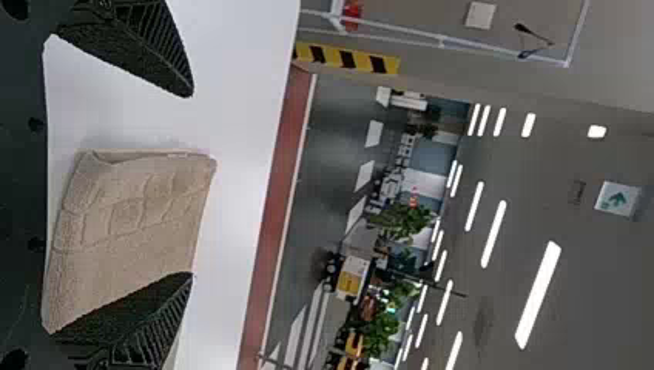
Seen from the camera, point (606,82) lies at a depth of 64.1in.
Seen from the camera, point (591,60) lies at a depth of 64.3in.
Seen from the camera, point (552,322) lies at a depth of 127.5in.
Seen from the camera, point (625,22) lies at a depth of 62.1in.
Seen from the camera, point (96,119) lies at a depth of 10.2in.
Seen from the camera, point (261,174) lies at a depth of 21.5in.
